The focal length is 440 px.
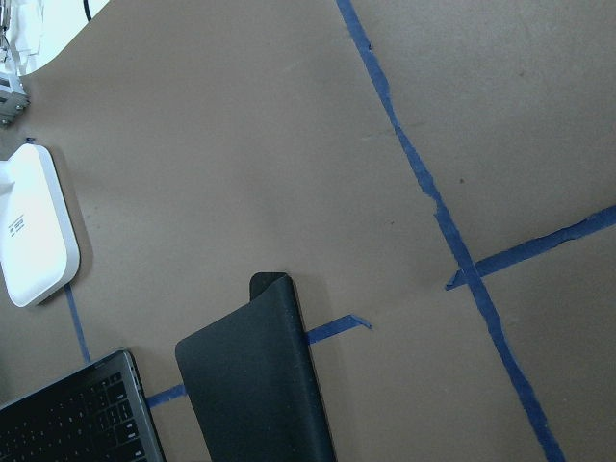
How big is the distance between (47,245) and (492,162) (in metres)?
0.448

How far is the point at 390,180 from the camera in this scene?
32.0 centimetres

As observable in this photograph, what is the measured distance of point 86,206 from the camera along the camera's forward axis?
480mm

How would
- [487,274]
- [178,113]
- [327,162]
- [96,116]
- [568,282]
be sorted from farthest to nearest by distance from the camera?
[96,116], [178,113], [327,162], [487,274], [568,282]

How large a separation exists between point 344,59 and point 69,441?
18.66 inches

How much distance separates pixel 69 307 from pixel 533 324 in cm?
45.6

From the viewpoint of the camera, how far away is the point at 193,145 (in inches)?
16.13

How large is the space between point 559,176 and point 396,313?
5.37 inches

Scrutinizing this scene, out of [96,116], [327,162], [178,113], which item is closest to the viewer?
[327,162]

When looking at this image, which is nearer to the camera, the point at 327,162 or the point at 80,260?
the point at 327,162

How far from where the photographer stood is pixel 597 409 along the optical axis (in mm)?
257

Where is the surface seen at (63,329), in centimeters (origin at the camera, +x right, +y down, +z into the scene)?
(-27.3, 11.1, 49.3)

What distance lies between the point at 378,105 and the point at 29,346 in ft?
1.593

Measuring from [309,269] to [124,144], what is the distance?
0.246 meters

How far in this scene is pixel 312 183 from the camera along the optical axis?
350mm

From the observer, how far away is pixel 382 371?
1.044 feet

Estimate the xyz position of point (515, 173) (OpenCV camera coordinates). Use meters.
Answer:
(0.130, -0.035, 0.281)

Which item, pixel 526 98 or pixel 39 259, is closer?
pixel 526 98

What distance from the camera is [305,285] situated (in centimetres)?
35.0

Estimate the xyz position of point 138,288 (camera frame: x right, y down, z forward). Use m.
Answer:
(-0.169, 0.058, 0.439)

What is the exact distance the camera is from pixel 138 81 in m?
0.447

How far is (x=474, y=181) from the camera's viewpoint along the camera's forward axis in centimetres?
29.2
